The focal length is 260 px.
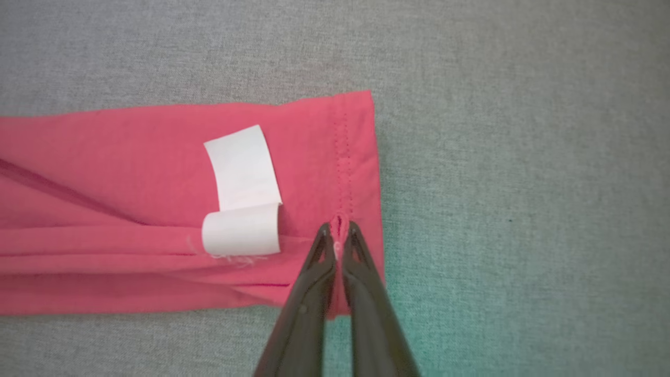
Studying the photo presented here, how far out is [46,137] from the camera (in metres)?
0.125

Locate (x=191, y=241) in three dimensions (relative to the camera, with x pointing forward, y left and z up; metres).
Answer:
(0.111, 0.062, -0.014)

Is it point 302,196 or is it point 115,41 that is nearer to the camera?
point 302,196

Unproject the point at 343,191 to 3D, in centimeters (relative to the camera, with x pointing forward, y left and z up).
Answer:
(11.6, -0.4, 0.8)

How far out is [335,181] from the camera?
0.118 m

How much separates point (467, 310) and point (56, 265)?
18.6cm

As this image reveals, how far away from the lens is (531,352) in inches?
4.55

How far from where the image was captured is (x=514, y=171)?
0.129 meters

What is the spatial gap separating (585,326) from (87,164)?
0.832ft

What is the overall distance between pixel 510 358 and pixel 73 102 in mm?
272

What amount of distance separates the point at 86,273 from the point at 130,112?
0.266ft

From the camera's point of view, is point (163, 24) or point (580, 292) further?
point (163, 24)

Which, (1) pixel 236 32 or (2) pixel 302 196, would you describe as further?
(1) pixel 236 32

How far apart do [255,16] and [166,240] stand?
137 millimetres

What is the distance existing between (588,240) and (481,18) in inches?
5.37

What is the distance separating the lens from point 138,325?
4.76 inches

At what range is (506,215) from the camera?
0.410ft

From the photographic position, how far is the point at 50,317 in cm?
12.3

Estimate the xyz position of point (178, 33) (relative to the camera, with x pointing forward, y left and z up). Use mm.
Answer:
(150, 93, 105)

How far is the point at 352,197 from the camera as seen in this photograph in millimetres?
116

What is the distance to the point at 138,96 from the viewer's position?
14.3cm
